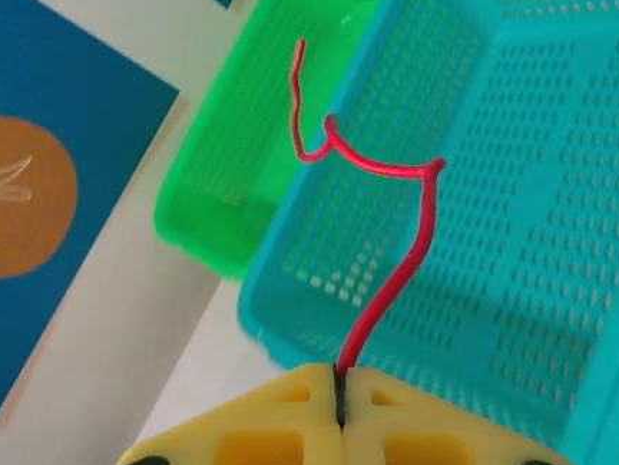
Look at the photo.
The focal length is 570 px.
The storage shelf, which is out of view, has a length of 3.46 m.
From the camera's point of view, is the teal basket at (569, 138) or the point at (40, 10) farther away?
The point at (40, 10)
I'd like to know the distance between the point at (526, 375) and the teal basket at (569, 138). No need to be exact.
About 0.17 meters
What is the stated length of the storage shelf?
3.46 m
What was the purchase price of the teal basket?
The photo does not reveal its price.
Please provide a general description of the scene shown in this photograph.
A yellow gripper at the bottom of the view holds a thin, bent red strand that extends over two perforated plastic baskets, one green and one teal. The baskets rest on a pale surface. At the left there is a dark blue area bearing an orange-brown rounded shape.
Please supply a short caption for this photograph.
Yellow gripper holding a red strand above plastic baskets
Give the depth of the point at (205, 89) relative to the camera. No need to be exact.
About 0.64 meters
distance the point at (433, 104) and the point at (205, 89)
No need to be exact.
About 0.29 meters
